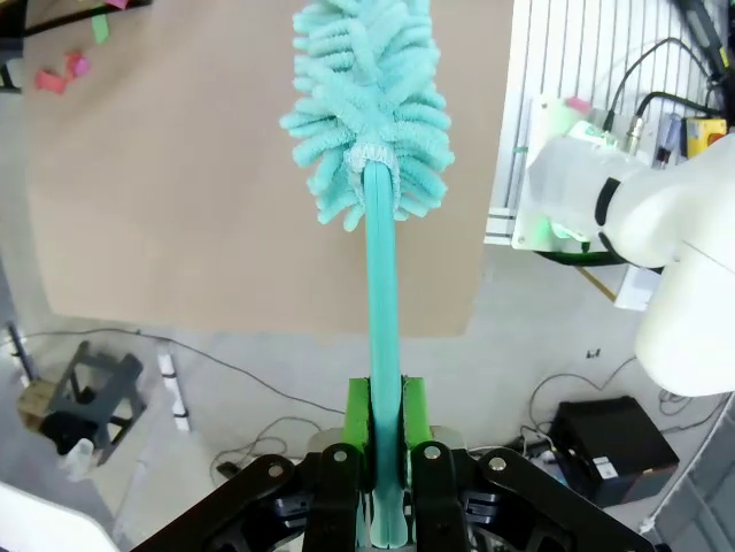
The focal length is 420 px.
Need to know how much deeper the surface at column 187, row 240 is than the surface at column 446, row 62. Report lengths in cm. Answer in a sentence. The offset in depth of the surface at column 187, row 240 relative to the surface at column 446, row 62 is 6.6 cm.
